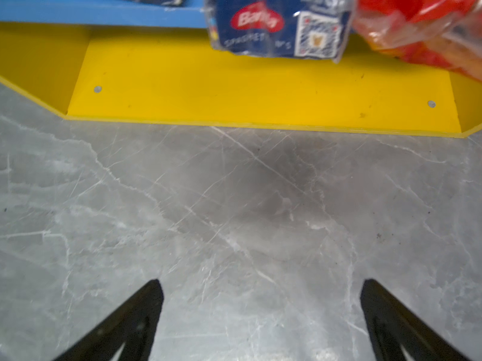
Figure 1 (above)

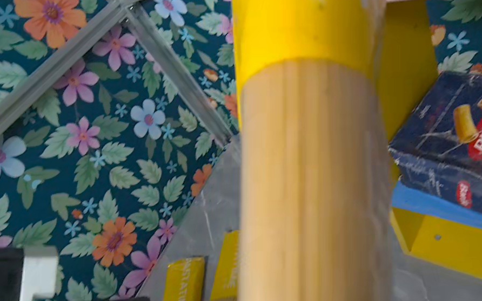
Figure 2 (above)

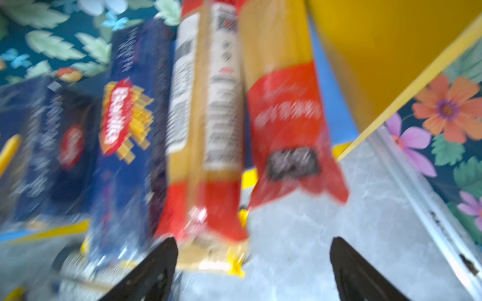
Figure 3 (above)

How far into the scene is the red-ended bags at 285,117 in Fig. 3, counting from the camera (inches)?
Approximately 5.0 in.
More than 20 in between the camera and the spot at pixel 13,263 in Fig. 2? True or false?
False.
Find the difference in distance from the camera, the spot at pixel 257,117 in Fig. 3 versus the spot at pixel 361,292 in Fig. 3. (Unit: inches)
Roughly 3.1 in.
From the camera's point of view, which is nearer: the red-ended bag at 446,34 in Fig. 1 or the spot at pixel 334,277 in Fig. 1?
The red-ended bag at 446,34 in Fig. 1, by the look of it.
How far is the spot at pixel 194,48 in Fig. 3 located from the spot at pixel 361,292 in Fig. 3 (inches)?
Straight line: 8.9 in.
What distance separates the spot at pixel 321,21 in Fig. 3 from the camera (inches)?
Estimated at 6.7 in.
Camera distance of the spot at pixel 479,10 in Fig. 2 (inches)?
I'd estimate 20.0 in.
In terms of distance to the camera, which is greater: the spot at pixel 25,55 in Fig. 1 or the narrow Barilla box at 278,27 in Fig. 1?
My answer is the spot at pixel 25,55 in Fig. 1.
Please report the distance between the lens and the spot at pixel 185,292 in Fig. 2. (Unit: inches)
27.6 in, roughly.
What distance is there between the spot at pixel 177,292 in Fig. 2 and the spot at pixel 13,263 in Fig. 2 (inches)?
It comes to 18.6 in.
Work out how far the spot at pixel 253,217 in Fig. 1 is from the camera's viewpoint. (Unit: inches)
Somewhere near 9.1 in.
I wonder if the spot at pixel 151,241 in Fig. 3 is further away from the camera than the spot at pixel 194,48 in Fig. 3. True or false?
False.
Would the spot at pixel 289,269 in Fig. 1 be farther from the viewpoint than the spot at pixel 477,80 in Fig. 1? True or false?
True.
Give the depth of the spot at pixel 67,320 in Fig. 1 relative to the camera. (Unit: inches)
Somewhere near 9.0 in.
